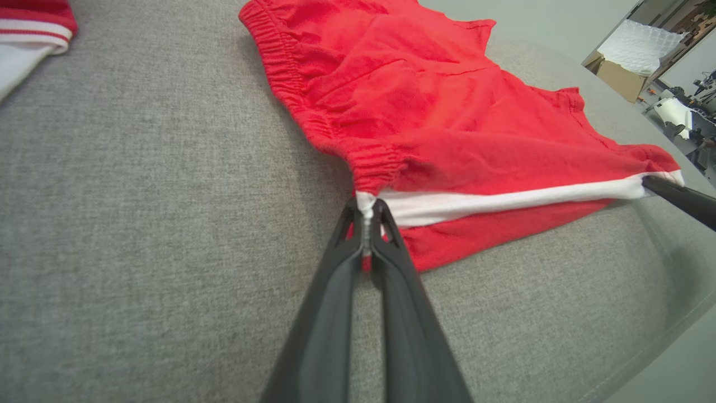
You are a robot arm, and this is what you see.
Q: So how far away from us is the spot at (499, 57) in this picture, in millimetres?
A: It's roughly 314 millimetres from the lens.
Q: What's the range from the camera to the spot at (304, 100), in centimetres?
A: The spot at (304, 100) sits about 14.7 centimetres away.
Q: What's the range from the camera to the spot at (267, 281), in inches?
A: Depth: 3.9 inches.
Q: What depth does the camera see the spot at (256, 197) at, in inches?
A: Around 4.5 inches.
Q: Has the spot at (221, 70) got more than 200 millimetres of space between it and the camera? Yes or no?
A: no
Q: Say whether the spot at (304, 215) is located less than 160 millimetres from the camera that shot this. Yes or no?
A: yes
